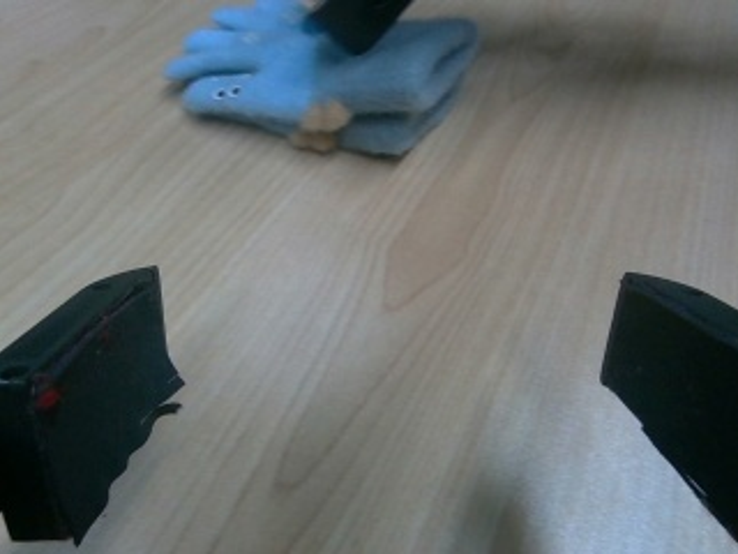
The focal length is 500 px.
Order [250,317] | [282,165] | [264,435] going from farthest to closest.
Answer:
[282,165] → [250,317] → [264,435]

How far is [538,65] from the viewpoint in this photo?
0.804ft

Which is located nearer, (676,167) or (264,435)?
(264,435)

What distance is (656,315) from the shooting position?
8.4 centimetres

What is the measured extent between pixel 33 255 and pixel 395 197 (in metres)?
0.12

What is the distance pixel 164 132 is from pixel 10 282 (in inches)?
3.40

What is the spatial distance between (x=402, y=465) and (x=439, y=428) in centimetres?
1.4

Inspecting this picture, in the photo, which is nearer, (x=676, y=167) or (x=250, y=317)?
(x=250, y=317)

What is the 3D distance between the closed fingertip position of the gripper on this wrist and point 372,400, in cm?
3.0

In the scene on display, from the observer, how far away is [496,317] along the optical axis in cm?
14.9

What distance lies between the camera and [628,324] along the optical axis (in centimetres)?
9.1

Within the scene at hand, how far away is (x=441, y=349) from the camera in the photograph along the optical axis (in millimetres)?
142

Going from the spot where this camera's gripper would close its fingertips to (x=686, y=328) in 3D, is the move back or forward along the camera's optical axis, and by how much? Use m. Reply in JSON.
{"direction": "back", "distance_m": 0.036}

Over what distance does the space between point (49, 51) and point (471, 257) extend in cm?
24.3

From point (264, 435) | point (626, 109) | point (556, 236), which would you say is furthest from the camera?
point (626, 109)

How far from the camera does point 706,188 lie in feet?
0.62

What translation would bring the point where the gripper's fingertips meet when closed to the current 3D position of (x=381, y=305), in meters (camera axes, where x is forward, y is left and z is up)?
(0.037, -0.001, -0.001)

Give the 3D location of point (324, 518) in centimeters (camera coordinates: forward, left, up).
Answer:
(11.2, 1.0, -5.4)

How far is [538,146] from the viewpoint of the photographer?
0.667ft

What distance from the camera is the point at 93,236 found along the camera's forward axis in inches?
6.54

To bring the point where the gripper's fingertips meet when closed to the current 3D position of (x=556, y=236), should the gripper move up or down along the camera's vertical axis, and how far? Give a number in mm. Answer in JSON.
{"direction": "up", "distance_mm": 21}

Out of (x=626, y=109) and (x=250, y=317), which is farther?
(x=626, y=109)

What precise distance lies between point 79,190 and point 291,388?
0.388ft

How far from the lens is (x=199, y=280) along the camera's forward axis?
0.15 meters

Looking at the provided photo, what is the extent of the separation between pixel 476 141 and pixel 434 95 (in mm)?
29

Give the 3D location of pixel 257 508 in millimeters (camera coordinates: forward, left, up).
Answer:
(113, 26, -53)

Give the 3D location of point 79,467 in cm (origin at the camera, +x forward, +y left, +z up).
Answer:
(6.7, 4.0, -2.7)
